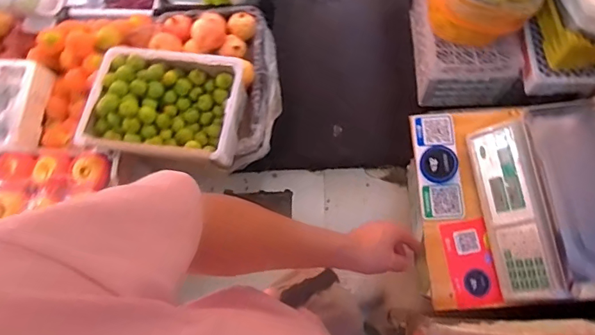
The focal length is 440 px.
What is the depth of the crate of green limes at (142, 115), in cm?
120.8
